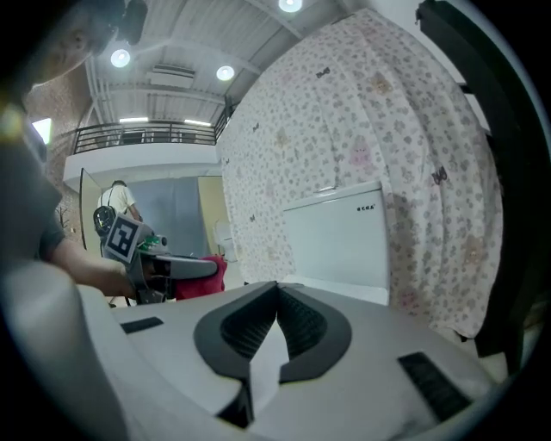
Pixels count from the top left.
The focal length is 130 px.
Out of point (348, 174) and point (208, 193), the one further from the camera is point (208, 193).
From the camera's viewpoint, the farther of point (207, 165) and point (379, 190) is point (207, 165).
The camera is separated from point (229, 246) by 2.33 metres.
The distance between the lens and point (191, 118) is 3.14 metres.
